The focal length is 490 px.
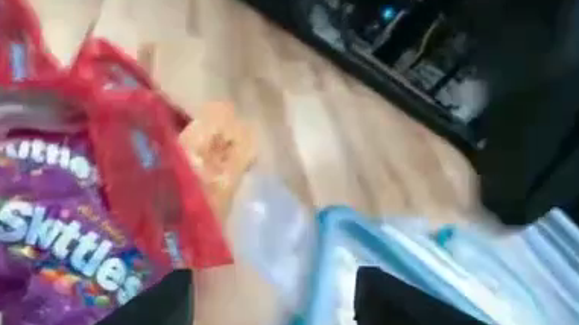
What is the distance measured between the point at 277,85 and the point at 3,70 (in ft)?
0.971

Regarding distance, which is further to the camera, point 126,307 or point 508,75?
point 508,75

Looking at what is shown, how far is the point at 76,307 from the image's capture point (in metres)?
0.149

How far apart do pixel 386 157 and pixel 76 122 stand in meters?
0.397

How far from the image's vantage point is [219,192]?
281mm

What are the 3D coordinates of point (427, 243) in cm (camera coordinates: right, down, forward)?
(11.4, 6.9, 42.4)

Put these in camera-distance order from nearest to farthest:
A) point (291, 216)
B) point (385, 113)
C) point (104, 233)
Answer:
point (104, 233) < point (291, 216) < point (385, 113)

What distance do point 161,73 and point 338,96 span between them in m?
0.293

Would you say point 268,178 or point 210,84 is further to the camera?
point 210,84

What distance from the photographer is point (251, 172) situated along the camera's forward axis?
0.337 m

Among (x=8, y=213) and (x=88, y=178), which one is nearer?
(x=8, y=213)

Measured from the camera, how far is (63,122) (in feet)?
0.726

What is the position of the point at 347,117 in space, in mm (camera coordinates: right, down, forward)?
(62, -49, 570)

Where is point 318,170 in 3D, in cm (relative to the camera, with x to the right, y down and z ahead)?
(2.2, 0.8, 41.4)

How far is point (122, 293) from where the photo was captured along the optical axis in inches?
6.21

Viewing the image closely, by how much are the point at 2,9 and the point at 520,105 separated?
0.266 m

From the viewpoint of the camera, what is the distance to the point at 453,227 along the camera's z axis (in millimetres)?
522

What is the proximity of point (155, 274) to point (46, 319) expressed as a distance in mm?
41

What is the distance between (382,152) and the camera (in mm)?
562

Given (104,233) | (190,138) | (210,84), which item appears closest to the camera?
(104,233)

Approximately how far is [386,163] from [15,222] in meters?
0.439

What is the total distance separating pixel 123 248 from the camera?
0.543ft

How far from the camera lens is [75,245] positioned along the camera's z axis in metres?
0.157
